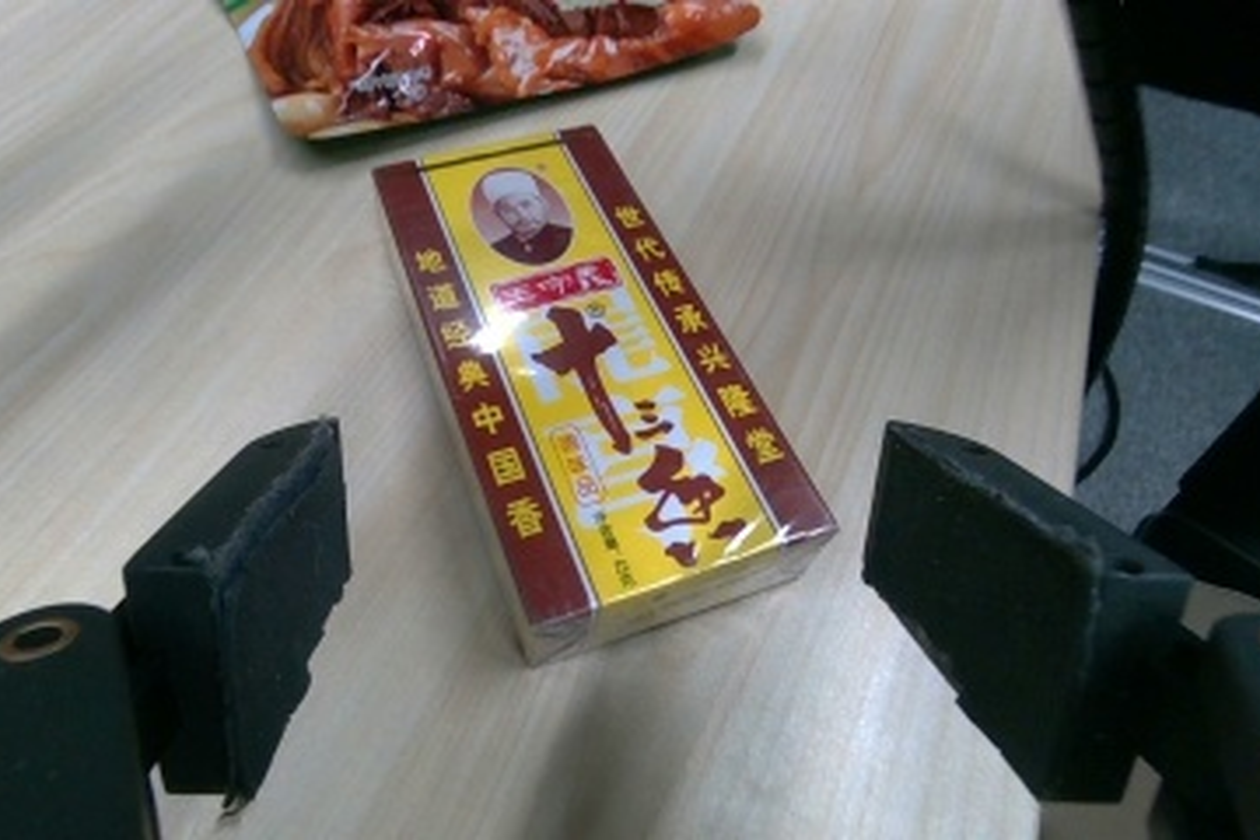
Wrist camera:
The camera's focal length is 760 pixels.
To place the packet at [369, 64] at the yellow-and-maroon box at [659, 516], the robot would have to move it horizontally to the right in the image.
Vertical direction in the photo, the packet to the yellow-and-maroon box at [659, 516]: down.
the depth move for the yellow-and-maroon box at [659, 516] to reach the packet, relative to the camera, is farther
